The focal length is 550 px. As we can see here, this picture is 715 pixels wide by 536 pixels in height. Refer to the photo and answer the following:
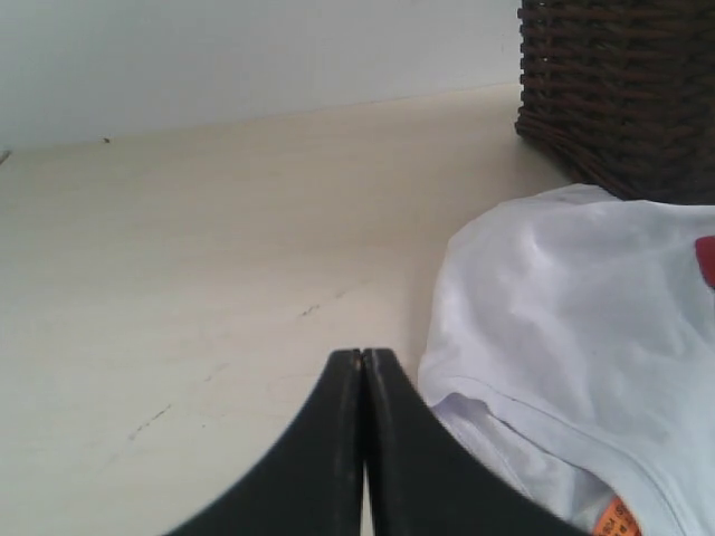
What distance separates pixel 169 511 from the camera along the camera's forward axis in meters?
0.272

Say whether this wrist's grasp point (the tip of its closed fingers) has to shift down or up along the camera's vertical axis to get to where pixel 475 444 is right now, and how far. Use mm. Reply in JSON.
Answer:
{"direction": "down", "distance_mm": 71}

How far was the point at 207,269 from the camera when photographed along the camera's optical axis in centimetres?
43.0

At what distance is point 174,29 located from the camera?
0.596m

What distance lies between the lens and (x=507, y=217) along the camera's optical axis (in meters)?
0.374

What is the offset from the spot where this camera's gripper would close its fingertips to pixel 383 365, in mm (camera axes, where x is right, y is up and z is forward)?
(4, 8, -13)

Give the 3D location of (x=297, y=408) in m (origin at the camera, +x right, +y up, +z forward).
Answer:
(-0.033, -0.094, 0.314)

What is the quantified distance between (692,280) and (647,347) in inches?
1.97

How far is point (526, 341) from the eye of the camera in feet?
1.090

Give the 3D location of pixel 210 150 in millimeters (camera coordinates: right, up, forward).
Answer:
(-160, 103, 607)

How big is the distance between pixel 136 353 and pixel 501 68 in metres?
0.516

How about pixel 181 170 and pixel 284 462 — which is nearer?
pixel 284 462

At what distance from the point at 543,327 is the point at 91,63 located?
54.8 cm

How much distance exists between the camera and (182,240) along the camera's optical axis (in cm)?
46.7

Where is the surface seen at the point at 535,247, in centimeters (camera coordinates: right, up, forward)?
(11.5, -0.3, 35.2)

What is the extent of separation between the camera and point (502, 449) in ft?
0.914

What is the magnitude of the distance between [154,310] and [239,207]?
0.139 metres

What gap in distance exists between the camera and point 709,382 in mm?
288

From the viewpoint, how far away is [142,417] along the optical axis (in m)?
0.321

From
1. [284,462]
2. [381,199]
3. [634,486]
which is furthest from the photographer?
[381,199]

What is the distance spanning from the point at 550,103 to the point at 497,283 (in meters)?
0.205

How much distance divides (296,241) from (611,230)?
0.760ft

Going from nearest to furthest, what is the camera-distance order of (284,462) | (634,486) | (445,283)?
1. (284,462)
2. (634,486)
3. (445,283)

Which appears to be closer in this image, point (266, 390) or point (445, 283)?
point (266, 390)

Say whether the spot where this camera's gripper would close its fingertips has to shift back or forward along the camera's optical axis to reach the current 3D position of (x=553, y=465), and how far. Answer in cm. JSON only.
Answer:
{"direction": "forward", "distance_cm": 14.8}

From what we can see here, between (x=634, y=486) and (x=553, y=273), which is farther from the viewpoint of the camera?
(x=553, y=273)

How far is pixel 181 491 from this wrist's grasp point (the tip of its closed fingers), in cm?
20.6
